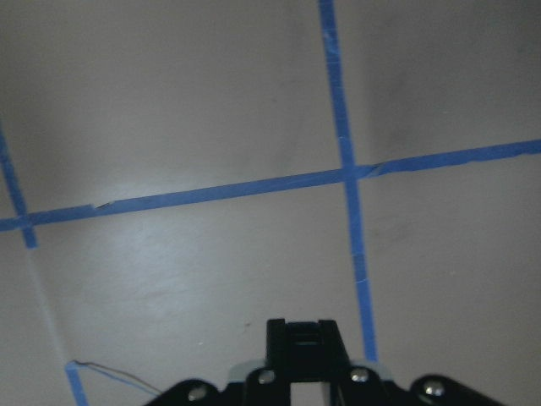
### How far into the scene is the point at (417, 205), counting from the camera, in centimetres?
29.0 centimetres

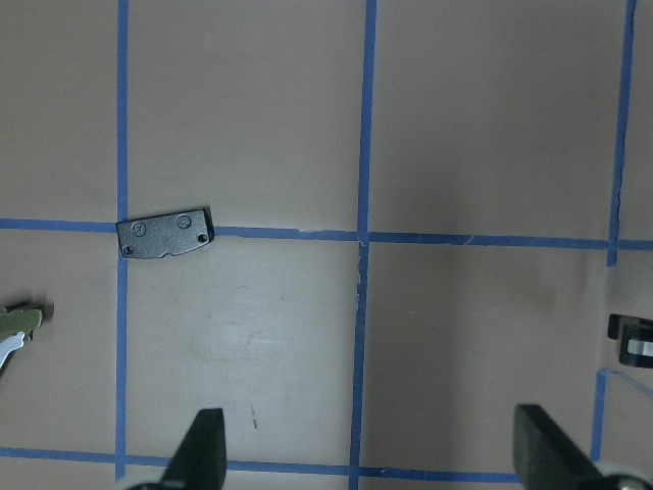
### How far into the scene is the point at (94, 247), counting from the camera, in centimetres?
47.4 centimetres

